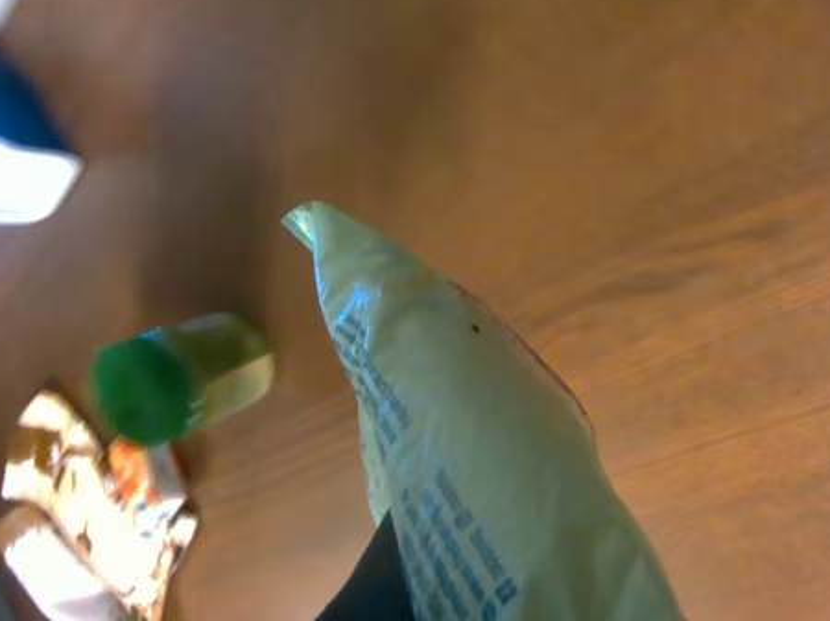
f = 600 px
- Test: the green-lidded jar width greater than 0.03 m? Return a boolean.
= True
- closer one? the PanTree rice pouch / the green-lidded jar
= PanTree rice pouch
